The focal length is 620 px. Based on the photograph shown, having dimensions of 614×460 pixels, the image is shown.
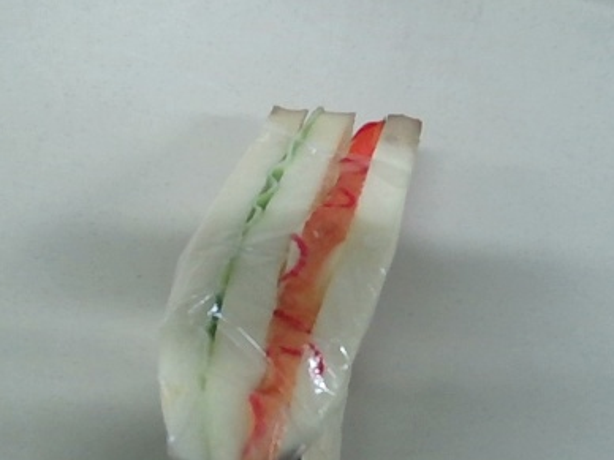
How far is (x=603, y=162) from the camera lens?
0.780ft

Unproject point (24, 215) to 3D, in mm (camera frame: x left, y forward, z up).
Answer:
(103, 221, 5)

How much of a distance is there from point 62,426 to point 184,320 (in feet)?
0.44

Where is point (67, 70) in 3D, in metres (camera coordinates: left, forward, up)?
(0.084, 0.215, 0.056)

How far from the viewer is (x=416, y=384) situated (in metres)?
0.24

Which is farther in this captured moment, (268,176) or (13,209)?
(13,209)

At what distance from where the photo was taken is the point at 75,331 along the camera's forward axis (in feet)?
0.75

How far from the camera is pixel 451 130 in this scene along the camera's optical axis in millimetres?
231

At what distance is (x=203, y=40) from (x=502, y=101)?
112 millimetres

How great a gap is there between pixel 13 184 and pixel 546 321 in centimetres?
21.0

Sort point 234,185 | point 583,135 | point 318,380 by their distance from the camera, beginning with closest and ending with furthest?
point 318,380, point 234,185, point 583,135

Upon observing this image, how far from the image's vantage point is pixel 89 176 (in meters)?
0.22

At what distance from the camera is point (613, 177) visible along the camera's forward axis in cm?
23.9

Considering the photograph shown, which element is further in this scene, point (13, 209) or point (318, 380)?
point (13, 209)

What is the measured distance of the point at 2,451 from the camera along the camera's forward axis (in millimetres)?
234

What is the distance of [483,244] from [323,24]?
0.10 m

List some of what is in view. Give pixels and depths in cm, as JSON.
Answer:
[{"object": "sandwich", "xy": [288, 316], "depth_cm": 13.9}]

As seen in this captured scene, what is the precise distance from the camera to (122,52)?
216 millimetres
